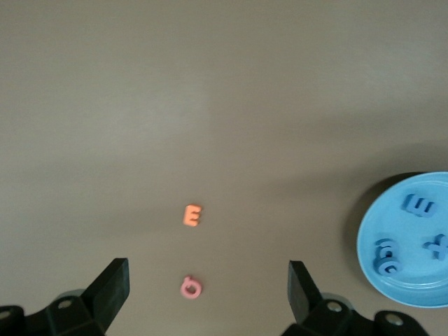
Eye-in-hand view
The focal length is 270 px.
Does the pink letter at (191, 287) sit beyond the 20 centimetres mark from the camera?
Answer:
yes
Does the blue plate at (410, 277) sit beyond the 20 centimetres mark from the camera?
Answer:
yes
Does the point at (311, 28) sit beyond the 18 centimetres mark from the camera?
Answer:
yes
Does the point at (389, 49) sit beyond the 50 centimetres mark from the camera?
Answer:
no
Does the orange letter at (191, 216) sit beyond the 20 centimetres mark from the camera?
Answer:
yes
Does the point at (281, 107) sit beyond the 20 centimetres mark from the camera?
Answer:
yes
